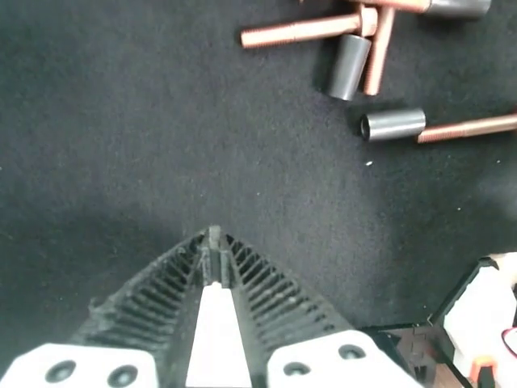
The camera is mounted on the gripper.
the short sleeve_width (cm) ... 1.6
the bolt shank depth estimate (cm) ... 21.4
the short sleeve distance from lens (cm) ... 21.3
